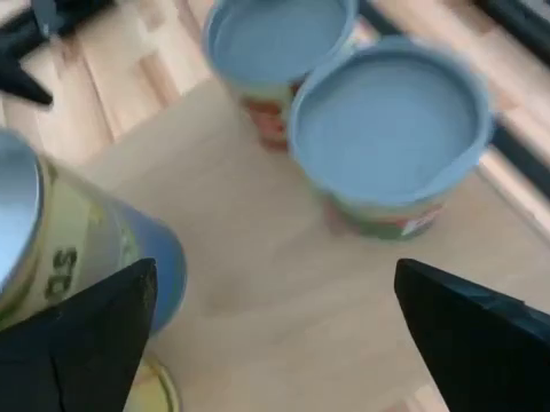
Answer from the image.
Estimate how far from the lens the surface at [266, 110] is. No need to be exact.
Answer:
About 16 centimeters.
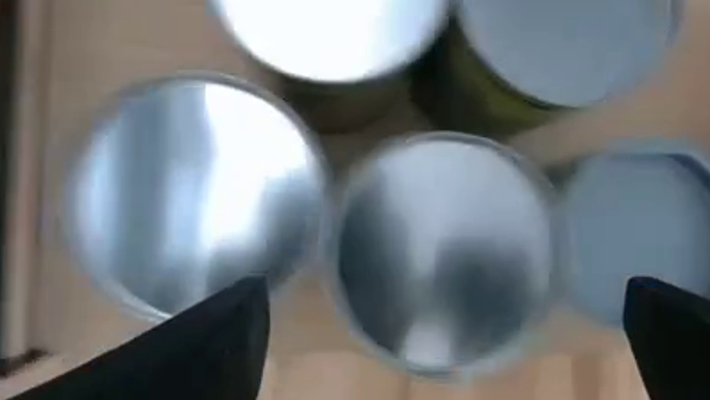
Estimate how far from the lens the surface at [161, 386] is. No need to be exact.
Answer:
About 7 centimeters.
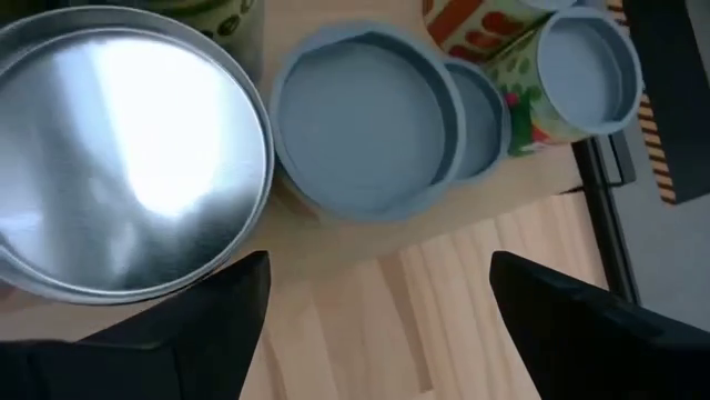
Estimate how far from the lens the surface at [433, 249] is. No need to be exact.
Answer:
About 37 centimeters.
